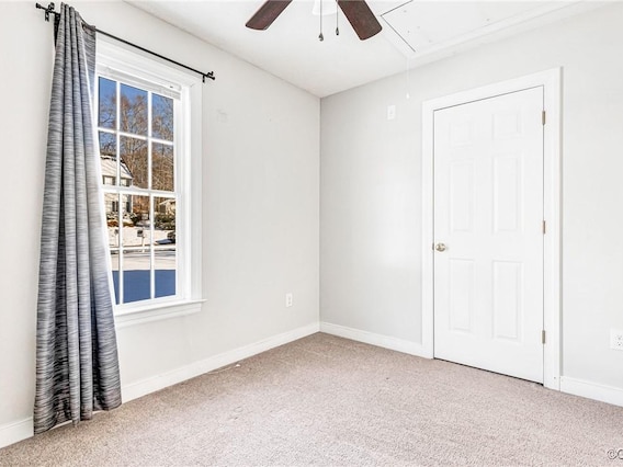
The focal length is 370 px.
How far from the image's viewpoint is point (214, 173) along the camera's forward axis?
9.44ft

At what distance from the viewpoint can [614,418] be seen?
206 cm

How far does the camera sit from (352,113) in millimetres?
3636

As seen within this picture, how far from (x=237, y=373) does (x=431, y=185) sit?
2171 millimetres

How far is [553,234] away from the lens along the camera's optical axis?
2.45 m

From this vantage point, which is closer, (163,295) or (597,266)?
(597,266)

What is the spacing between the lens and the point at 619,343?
221cm

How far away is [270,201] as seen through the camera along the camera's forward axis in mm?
3356

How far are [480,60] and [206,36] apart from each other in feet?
6.87

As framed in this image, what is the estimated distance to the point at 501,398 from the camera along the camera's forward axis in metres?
2.33

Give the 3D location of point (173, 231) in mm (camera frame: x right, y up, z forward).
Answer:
(-1015, 13, 2737)

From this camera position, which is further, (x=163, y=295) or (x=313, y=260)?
(x=313, y=260)

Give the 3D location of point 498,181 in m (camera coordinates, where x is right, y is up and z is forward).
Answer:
(1.41, 0.39, 2.71)

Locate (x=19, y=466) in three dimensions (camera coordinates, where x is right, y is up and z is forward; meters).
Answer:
(-1.36, -1.08, 1.75)

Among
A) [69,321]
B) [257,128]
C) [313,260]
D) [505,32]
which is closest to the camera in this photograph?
[69,321]

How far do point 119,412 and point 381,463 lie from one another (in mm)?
1561

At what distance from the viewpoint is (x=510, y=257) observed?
2.66 meters

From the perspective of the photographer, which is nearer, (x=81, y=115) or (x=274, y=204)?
(x=81, y=115)

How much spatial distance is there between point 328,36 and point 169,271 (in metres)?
2.09

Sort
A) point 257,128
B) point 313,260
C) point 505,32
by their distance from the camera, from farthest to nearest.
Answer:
point 313,260 → point 257,128 → point 505,32

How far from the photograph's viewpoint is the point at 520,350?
103 inches

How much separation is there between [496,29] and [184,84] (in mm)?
2265

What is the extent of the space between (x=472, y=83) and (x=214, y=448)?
3.02 m
